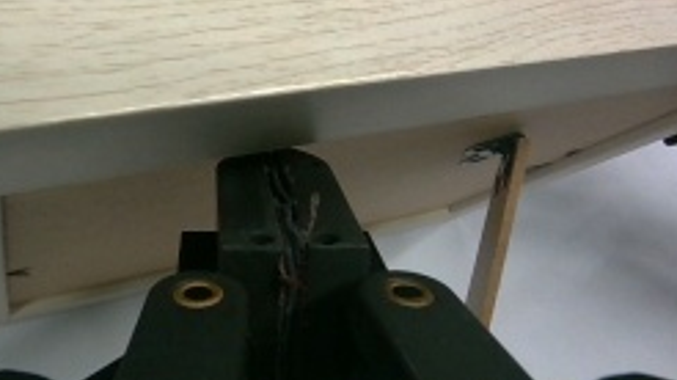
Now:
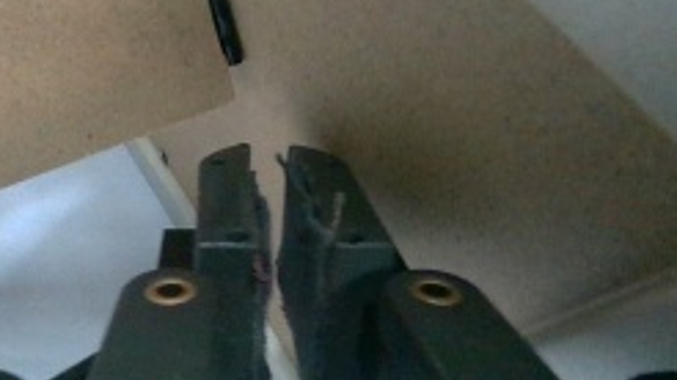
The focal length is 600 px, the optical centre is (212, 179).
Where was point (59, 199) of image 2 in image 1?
hidden
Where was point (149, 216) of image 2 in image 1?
hidden
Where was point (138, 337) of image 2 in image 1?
on the gripper
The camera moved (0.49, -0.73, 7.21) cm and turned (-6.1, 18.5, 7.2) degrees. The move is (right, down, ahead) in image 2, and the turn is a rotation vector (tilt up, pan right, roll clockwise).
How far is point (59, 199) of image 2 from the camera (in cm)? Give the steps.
Match in image 1: hidden, so can't triangulate
Depth by eye ≈ 21.7 cm
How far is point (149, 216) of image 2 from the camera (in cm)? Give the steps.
Match in image 1: hidden, so can't triangulate
Depth by eye ≈ 22.7 cm
